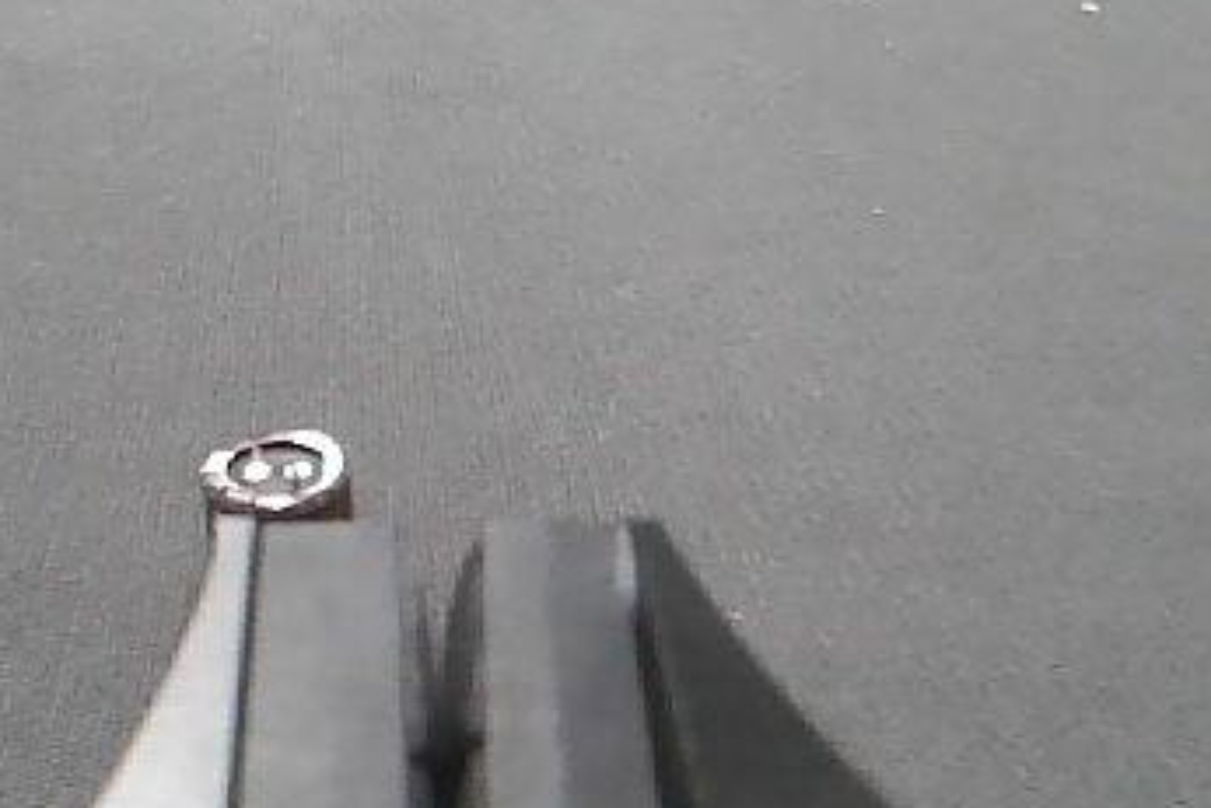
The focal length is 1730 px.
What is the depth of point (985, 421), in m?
0.458
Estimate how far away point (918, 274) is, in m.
0.540
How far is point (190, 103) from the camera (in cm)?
69.4
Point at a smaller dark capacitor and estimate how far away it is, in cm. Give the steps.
Location: (271, 477)
Edge pixels: (197, 472), (348, 472)
Apparent size = 348 - 197 = 151 px
Real size ≈ 3.5 cm
Depth = focal length * real size / apparent size = 1730 * 3.5 / 151 = 40.1 cm
